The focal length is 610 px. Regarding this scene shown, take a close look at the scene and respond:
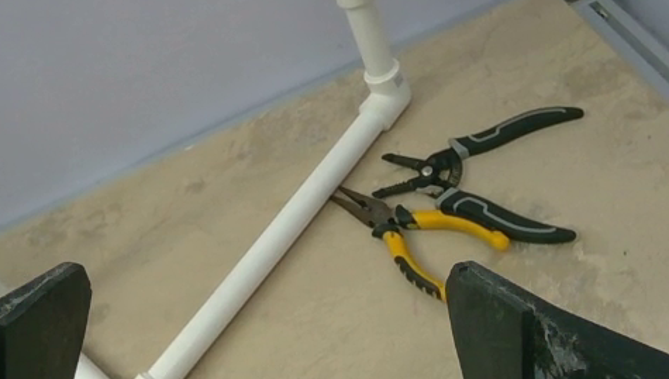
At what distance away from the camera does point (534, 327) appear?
10.9 centimetres

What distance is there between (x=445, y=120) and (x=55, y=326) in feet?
1.552

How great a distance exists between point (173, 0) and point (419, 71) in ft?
0.837

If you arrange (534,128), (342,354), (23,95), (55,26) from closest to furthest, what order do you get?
(342,354) → (534,128) → (55,26) → (23,95)

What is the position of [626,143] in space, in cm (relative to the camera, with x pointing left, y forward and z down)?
(-21.5, 47.8, -3.4)

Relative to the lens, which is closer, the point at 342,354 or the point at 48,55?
the point at 342,354

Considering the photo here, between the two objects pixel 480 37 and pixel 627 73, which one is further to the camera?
pixel 480 37

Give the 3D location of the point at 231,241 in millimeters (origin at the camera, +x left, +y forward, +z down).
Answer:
(96, 557, 48)

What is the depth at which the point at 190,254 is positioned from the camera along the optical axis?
0.566 metres

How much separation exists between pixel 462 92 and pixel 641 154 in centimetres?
16.5

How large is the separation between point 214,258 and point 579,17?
399 millimetres

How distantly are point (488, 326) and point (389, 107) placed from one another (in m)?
0.443

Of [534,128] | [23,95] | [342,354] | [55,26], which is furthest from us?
[23,95]

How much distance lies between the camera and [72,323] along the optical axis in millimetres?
133

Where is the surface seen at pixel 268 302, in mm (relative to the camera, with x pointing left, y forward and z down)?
(55, 498, 93)

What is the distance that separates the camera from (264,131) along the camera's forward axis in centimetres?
64.4

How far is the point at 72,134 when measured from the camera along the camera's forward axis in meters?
0.684

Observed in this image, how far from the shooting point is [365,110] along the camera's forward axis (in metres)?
0.563

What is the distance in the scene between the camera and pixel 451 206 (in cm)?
48.1

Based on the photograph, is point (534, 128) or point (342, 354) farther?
point (534, 128)

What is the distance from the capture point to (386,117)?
0.562 meters

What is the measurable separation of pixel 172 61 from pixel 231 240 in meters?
0.222

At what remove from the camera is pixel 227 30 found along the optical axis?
2.107ft
